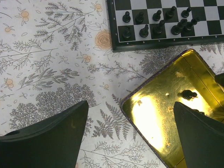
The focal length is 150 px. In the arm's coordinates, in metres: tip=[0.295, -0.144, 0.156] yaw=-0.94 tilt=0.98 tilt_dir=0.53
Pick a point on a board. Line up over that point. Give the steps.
Board: pixel (215, 14)
Where the gripper would land: (121, 102)
Gap right in the picture ~ 0.201 m
Gap up in the picture ~ 0.190 m
Picture right, in the arm's axes = (cos(yaw), sin(yaw)) = (cos(-0.94), sin(-0.94)) = (0.590, -0.808)
Picture up, in the arm's axes = (-sin(yaw), cos(yaw)) = (0.808, 0.590)
Move = gap right * picture right + gap up * picture up = 0.201 * (0.590, -0.808) + 0.190 * (0.808, 0.590) = (0.272, -0.050) m
Goal = tip + move = (0.295, -0.144) + (0.272, -0.050) = (0.567, -0.194) m
Distance to move = sqrt(0.272**2 + (-0.050)**2) = 0.277 m
Lined up before the move (within 0.02 m)? 0.277 >= 0.02, so no
